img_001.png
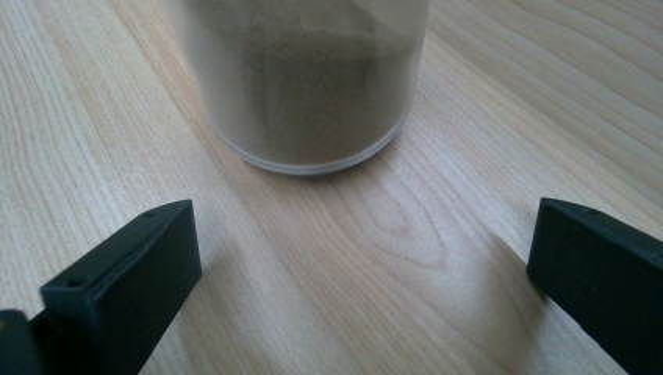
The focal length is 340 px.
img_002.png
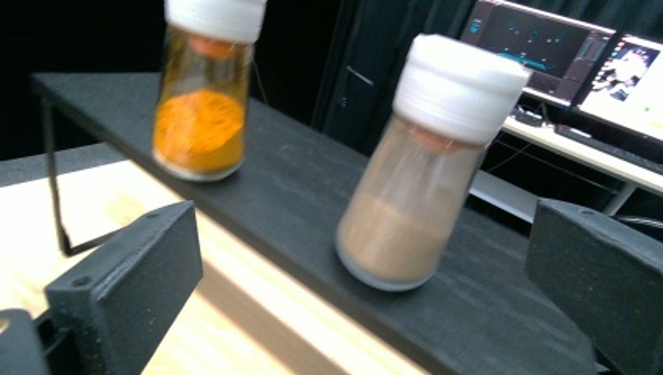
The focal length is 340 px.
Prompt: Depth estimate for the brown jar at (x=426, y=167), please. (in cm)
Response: about 15.3 cm

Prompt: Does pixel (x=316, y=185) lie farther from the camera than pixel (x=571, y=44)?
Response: no

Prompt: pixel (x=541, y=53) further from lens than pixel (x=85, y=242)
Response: yes

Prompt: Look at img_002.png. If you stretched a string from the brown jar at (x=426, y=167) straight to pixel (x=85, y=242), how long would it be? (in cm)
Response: about 36.5 cm

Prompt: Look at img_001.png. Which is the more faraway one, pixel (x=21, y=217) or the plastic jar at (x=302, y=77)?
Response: pixel (x=21, y=217)

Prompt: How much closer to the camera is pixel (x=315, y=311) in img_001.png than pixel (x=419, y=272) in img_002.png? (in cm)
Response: 5.3 cm

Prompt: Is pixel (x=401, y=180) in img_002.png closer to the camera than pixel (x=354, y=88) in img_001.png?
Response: no

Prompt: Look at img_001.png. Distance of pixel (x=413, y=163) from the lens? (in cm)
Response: about 14.7 cm

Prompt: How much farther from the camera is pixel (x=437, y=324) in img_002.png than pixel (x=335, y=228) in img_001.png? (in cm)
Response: 3.2 cm

